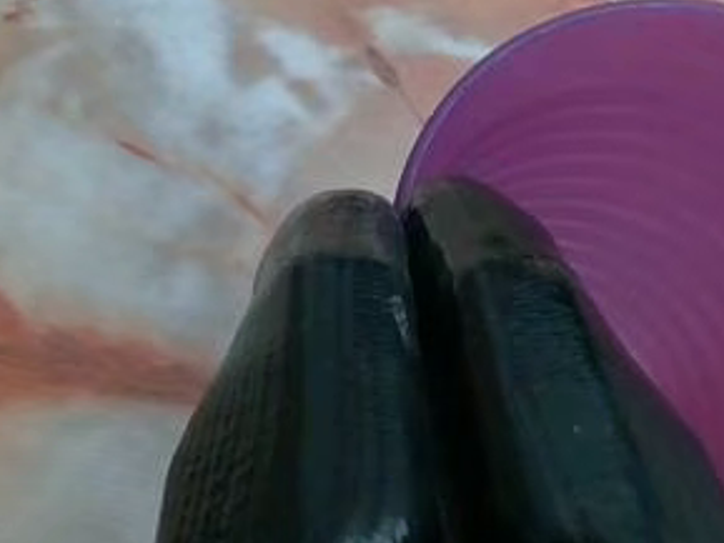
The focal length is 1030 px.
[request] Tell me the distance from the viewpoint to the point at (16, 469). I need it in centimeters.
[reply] 17.3 cm from the camera.
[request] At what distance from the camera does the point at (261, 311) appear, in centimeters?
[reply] 7.4 cm, roughly.
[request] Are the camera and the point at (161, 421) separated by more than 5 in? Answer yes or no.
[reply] yes
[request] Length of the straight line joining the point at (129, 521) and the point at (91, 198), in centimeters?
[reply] Looks like 6.4 cm.
